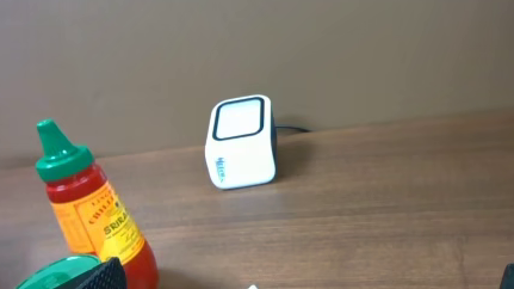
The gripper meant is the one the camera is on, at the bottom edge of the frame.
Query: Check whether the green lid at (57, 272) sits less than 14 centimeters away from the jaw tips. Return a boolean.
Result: false
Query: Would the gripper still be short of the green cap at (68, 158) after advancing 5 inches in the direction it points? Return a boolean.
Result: true
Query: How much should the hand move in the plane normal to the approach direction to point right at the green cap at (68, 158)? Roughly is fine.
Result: 0.19 meters to the left / 0.07 meters down.
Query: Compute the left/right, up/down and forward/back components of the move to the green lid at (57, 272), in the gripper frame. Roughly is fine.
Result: 0.19 meters to the left / 0.14 meters down / 0.15 meters forward.
